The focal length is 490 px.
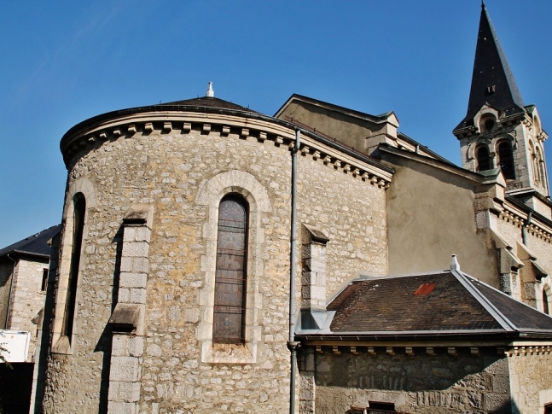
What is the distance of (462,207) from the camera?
43.6 ft

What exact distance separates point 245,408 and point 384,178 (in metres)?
7.61

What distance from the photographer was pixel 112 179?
11.1 meters

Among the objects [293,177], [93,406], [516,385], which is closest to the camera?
[516,385]

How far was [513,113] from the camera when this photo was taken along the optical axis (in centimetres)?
2736

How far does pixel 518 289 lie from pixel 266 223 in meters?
6.71

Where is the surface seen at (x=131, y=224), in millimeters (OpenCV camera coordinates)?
(-3000, 355, 10151)

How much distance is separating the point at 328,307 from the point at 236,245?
2639 mm

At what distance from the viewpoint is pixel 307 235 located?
447 inches

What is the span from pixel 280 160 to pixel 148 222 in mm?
3390

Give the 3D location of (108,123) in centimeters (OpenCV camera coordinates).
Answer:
(-384, -192, 1119)

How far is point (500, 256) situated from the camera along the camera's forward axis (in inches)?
484

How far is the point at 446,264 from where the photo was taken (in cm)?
1321

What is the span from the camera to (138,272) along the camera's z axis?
10002 mm

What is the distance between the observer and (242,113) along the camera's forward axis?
1102 cm

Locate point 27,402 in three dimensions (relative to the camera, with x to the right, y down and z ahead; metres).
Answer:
(-7.99, 6.29, 15.71)

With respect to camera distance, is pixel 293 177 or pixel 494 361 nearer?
pixel 494 361

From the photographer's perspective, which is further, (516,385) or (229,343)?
(229,343)

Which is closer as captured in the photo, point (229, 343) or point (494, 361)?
point (494, 361)

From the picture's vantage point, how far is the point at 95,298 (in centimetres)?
1049

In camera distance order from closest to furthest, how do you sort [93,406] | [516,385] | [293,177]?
[516,385], [93,406], [293,177]

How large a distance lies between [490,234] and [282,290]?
5800 millimetres

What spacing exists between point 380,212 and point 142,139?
23.3ft
